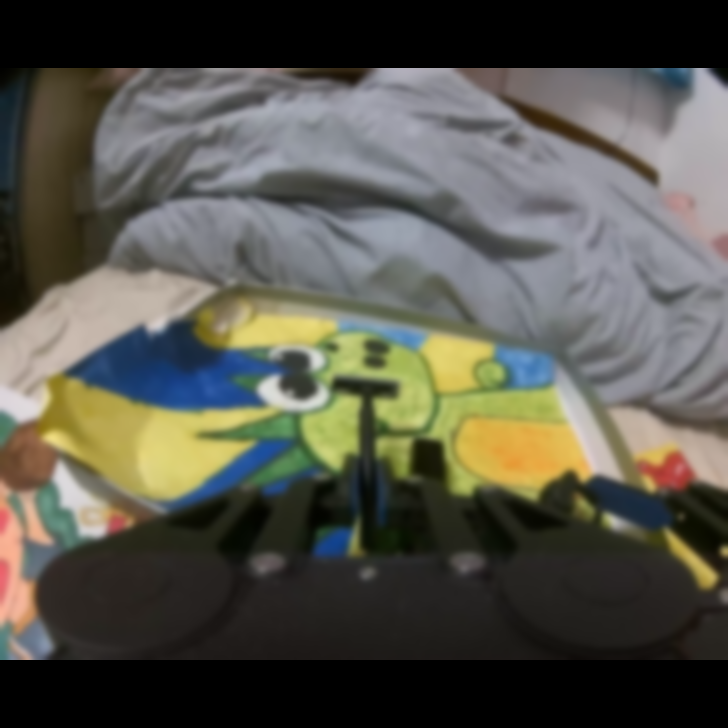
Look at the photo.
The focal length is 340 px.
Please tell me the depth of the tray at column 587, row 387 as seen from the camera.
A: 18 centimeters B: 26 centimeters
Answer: B
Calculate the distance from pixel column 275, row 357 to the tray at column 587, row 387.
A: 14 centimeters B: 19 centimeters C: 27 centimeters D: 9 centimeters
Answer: C
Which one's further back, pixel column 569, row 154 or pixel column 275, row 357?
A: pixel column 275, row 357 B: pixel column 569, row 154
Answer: B
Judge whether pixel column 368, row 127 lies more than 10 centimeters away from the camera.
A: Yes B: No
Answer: A
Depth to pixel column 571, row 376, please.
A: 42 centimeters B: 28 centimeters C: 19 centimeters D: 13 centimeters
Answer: B
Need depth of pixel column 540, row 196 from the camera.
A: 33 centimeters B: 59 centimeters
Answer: A
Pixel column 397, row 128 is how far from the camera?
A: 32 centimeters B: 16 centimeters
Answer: A
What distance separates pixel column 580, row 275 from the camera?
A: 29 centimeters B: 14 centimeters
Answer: A
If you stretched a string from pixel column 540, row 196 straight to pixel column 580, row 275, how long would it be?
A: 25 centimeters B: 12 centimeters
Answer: B
